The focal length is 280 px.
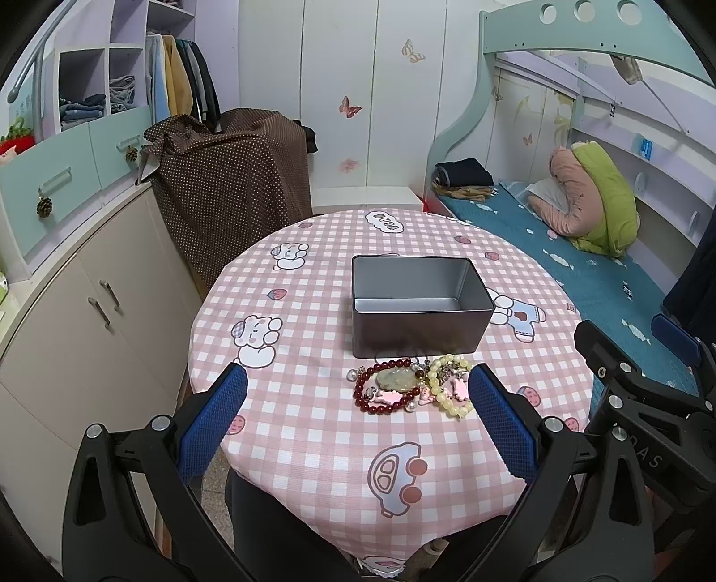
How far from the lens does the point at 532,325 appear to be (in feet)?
1.054

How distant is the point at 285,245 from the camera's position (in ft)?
1.526

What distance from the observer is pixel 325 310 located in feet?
1.124

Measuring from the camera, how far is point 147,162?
673 millimetres

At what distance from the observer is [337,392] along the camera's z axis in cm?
25.5

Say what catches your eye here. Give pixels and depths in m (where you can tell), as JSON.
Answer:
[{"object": "pink checked cloth", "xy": [313, 448], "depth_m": 0.207}, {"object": "brown dotted cover", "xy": [232, 188], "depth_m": 0.786}, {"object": "pale yellow bead bracelet", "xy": [452, 394]}, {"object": "dark red bead bracelet", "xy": [376, 401]}, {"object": "green stone pendant", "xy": [396, 379], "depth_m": 0.260}]

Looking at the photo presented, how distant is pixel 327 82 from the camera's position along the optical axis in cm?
118.5

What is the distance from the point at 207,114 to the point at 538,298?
4.908 ft

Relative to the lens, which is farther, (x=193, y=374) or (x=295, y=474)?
(x=193, y=374)

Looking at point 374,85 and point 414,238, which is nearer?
point 414,238

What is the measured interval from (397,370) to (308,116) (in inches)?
59.03

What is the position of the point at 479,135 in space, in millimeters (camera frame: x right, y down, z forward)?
(766, -964, 1425)

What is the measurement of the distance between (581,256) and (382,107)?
1.332 m

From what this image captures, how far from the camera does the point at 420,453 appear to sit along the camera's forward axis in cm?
20.3

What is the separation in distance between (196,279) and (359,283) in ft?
3.299

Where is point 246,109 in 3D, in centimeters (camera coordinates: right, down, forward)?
(-55.7, -88.7, 107.4)

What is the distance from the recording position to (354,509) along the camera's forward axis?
0.165m

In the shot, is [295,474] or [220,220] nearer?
[295,474]
